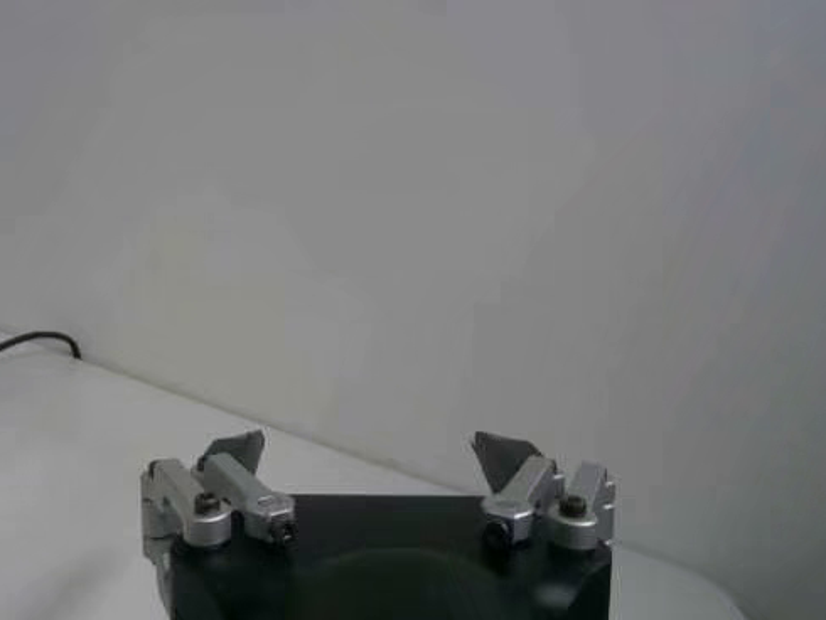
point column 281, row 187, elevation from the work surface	225 millimeters
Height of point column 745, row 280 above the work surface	239 millimeters
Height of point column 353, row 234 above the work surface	200 millimeters
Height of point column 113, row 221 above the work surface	153 millimeters
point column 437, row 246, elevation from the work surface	207 millimeters
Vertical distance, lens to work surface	225 millimeters
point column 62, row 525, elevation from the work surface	0 millimeters
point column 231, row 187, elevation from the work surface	214 millimeters
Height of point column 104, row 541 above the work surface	0 millimeters
